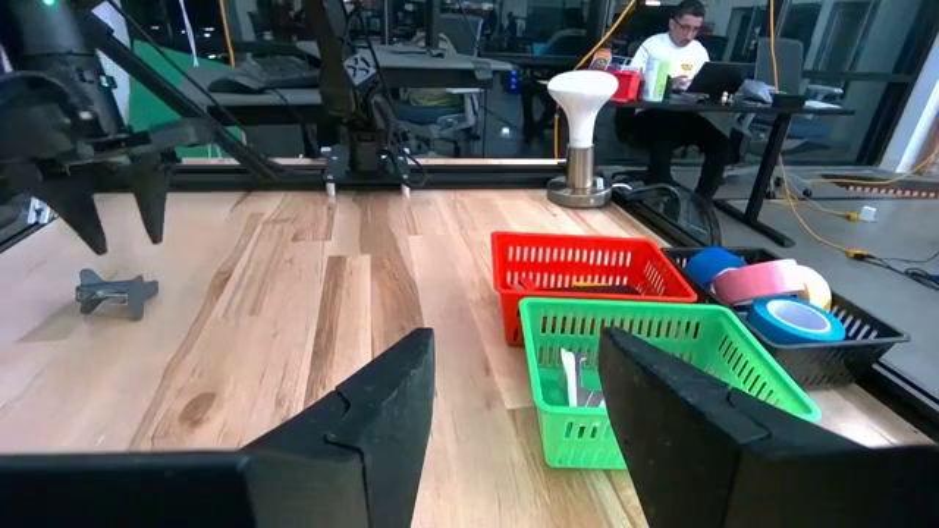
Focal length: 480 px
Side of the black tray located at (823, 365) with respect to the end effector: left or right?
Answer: right
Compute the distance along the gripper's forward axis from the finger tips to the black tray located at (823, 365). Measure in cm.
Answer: around 19.3 centimetres
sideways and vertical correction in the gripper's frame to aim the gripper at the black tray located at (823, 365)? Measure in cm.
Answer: 23.4 centimetres to the right, 12.9 centimetres down
